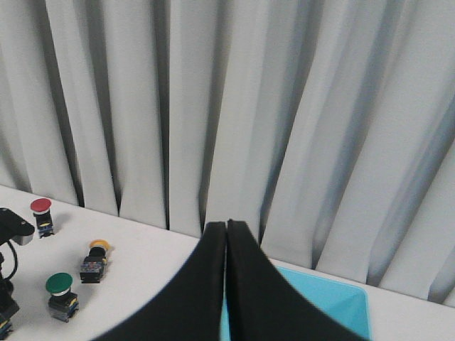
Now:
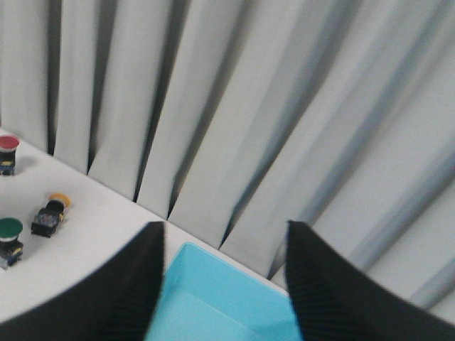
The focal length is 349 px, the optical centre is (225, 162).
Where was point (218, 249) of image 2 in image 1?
hidden
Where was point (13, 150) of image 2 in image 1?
[47, 211]
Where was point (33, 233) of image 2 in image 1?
[83, 282]
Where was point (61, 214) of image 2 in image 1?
[104, 258]
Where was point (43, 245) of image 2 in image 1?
[95, 291]
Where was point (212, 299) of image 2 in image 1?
hidden
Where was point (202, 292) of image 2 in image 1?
hidden
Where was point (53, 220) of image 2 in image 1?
[98, 265]
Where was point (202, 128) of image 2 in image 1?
[210, 144]
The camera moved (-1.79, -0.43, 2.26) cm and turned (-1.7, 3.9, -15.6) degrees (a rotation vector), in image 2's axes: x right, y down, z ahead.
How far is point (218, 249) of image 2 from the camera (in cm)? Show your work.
Match in image 1: hidden, so can't triangulate
Depth by eye: about 72.9 cm
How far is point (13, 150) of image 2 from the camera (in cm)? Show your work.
Match in image 1: (47, 211)
Lens distortion: small
Without the rotation = (47, 211) rotated by (1.7, -3.9, 15.6) degrees = (11, 148)
Shift in x = 11 - 13 = -2 px, too small to triangulate
Depth by eye: about 65.8 cm
